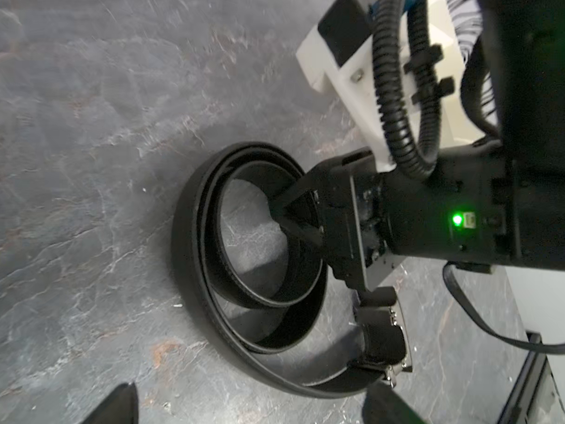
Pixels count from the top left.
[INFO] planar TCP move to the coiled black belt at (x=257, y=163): Right 0.6 cm, then up 1.8 cm.
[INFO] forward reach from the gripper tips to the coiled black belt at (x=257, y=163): 15.7 cm.
